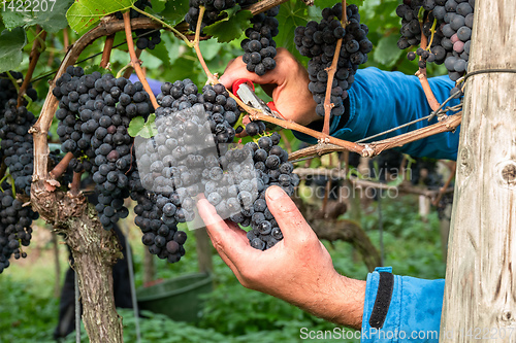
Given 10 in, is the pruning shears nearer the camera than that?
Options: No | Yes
No
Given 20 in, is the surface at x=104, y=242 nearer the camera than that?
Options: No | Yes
No
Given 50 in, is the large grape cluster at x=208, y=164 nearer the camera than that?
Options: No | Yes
Yes
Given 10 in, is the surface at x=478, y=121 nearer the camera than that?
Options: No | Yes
No
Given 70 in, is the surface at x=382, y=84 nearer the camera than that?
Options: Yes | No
Yes
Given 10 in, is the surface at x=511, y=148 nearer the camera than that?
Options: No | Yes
No
